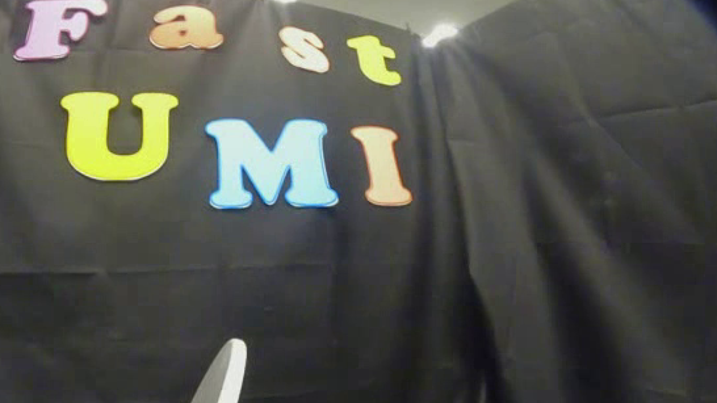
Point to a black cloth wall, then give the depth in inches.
<22, 309>, 30.4 inches
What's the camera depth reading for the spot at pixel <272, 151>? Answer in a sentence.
I'd say 50.7 inches.
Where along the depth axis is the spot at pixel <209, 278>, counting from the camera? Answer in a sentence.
Its depth is about 41.7 inches.
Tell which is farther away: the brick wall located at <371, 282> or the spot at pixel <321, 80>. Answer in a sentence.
No brick wall in view, so I can't say.
